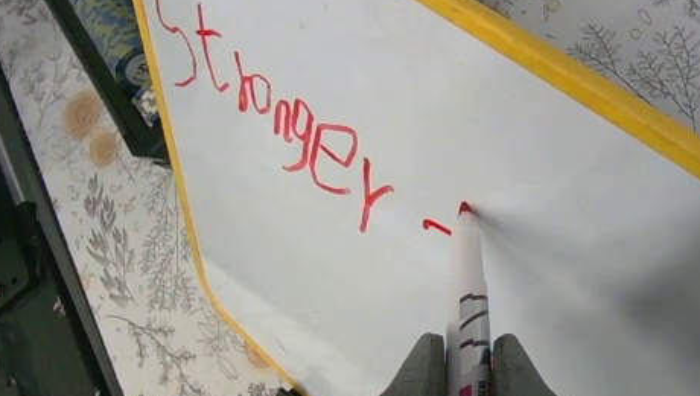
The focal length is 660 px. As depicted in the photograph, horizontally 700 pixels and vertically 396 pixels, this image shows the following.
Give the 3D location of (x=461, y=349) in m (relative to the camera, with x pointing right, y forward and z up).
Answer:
(0.024, 0.137, -0.032)

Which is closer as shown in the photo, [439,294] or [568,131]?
[568,131]

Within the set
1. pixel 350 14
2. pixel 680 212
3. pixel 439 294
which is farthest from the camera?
pixel 439 294

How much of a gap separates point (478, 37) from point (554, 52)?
20mm

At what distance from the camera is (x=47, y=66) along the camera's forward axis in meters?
0.605

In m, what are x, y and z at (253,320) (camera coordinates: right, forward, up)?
(-0.054, 0.388, -0.071)

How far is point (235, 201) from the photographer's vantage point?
32.1 centimetres

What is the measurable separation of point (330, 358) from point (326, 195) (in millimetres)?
110

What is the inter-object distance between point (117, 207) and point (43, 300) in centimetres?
9.2

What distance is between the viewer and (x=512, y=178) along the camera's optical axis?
0.555 ft

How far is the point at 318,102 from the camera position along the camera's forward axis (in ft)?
0.739

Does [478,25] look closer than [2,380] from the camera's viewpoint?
Yes

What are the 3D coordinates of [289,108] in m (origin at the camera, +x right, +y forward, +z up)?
(-0.020, 0.243, 0.031)

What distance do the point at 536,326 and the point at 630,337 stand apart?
0.035 m

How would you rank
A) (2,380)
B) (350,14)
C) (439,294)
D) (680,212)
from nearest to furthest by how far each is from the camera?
(680,212), (350,14), (439,294), (2,380)

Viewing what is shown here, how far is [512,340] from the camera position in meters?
0.132

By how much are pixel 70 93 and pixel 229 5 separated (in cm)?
38.7

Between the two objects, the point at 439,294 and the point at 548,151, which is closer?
the point at 548,151

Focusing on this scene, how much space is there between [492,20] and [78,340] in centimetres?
45.1

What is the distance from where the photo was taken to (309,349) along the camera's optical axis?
34.3 centimetres

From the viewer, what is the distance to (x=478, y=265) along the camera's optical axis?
0.531 feet

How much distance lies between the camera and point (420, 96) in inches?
7.22

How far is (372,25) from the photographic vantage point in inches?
7.32
